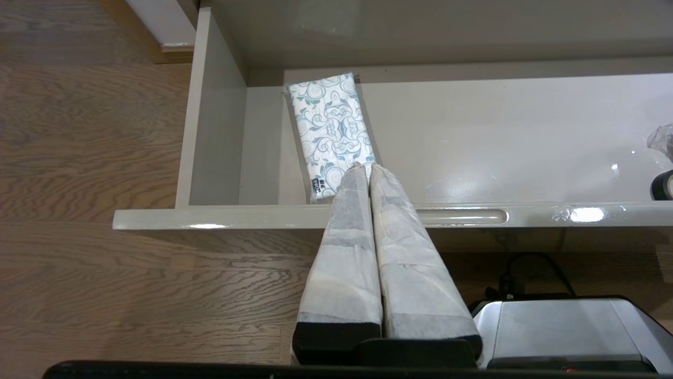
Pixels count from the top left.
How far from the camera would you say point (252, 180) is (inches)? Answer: 20.7
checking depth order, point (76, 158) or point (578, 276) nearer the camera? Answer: point (578, 276)
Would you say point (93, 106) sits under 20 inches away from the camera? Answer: nope
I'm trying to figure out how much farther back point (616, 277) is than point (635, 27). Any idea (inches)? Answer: 13.4
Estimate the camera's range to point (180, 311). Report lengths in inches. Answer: 34.2
